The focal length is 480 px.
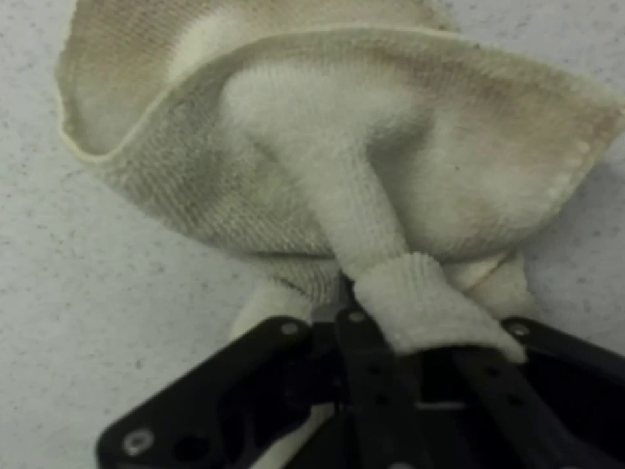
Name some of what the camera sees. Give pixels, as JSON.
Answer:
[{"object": "towel", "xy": [278, 163]}]

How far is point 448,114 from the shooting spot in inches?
6.09

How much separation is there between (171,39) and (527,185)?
0.399ft

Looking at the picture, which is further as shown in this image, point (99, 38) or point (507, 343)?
point (99, 38)

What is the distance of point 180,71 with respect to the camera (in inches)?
5.97

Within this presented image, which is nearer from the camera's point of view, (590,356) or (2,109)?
(590,356)

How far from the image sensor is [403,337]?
0.12 meters

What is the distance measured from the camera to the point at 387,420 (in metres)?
0.08

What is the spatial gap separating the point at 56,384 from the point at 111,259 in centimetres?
7.0

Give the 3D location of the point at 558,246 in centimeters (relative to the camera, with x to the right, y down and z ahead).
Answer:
(8.3, 0.4, 16.8)

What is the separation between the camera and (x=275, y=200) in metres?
0.15

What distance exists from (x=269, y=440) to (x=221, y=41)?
11.5 centimetres

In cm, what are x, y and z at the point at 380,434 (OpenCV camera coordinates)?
(1.1, 3.2, 7.9)

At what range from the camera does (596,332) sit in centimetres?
17.8

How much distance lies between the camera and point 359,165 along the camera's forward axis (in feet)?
0.48

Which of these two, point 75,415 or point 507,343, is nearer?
point 507,343

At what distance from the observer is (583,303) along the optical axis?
174 millimetres

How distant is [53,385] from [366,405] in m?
0.18
